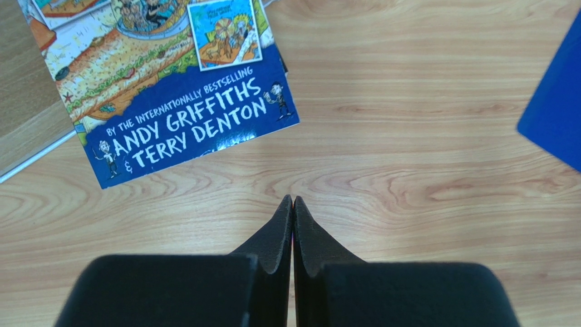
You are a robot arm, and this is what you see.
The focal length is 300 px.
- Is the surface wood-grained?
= Yes, it is.
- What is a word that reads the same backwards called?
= It is called a palindrome.
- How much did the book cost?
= Can't tell from the photo.
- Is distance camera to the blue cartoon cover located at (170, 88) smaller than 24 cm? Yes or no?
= yes
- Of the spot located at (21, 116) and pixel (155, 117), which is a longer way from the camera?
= spot located at (21, 116)
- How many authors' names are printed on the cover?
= There are two names on it.
